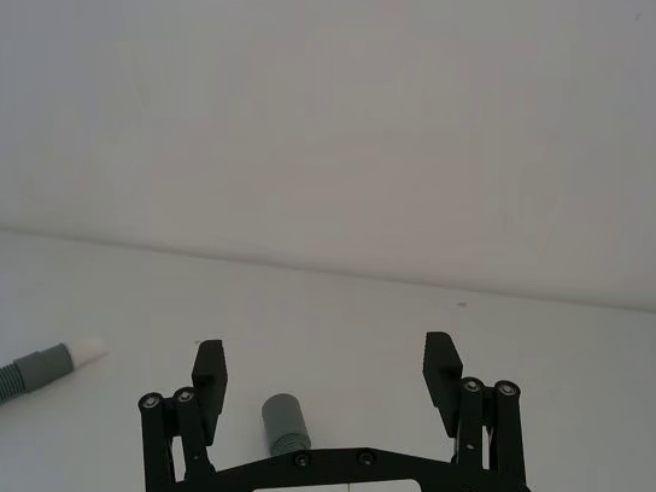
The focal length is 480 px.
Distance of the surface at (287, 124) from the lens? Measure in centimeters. Approximately 50cm.
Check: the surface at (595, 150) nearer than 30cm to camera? No.
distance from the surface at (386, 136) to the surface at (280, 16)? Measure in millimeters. About 157mm, straight-line.
